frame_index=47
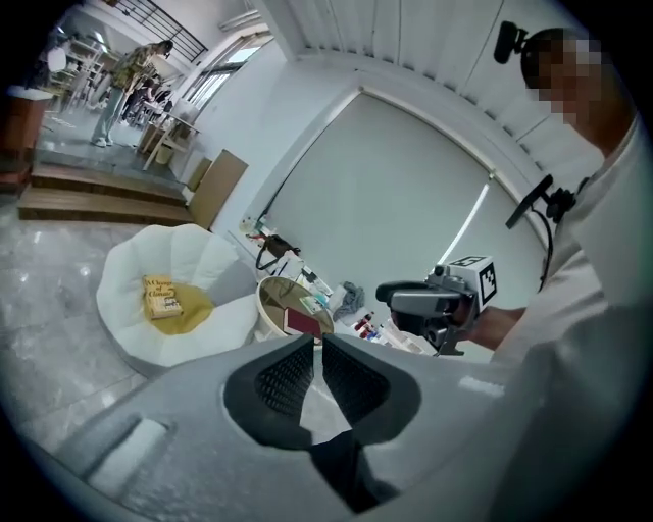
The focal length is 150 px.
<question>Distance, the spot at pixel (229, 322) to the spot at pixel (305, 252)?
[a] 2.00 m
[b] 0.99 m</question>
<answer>b</answer>
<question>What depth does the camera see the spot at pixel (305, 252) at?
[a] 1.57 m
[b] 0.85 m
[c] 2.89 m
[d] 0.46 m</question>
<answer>a</answer>
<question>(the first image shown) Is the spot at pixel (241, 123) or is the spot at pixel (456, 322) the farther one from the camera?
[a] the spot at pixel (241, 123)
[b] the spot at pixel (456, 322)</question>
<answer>a</answer>
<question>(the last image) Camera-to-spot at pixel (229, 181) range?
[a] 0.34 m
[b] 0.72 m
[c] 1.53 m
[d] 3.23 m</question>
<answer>c</answer>
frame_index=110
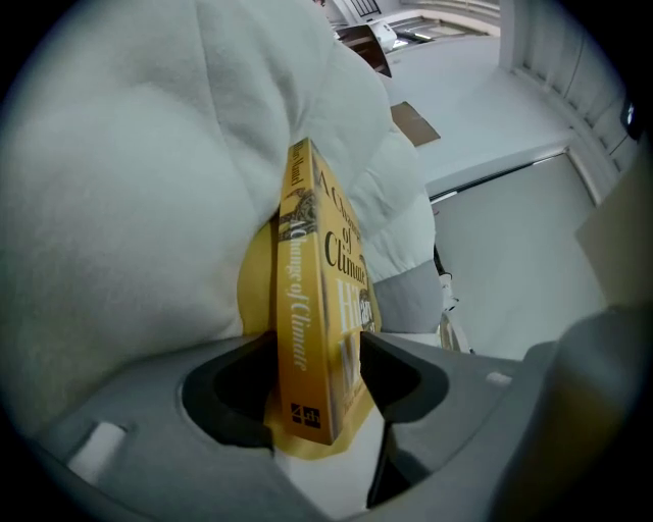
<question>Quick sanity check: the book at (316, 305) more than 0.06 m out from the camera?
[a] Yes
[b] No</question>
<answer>a</answer>
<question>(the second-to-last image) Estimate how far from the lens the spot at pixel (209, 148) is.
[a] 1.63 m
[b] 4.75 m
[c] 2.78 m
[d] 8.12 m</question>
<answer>a</answer>
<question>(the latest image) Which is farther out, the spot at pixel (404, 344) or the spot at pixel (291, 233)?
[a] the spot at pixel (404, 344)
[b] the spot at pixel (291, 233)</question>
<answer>b</answer>
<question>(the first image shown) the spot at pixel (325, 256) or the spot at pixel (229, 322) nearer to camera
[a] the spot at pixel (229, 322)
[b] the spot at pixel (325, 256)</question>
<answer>a</answer>
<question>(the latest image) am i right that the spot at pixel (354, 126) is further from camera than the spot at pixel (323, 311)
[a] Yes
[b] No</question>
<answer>a</answer>
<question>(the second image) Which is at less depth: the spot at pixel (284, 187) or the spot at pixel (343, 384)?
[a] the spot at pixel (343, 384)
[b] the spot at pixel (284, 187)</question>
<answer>a</answer>
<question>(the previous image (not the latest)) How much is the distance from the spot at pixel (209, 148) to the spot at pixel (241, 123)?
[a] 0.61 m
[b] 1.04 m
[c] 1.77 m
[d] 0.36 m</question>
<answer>a</answer>
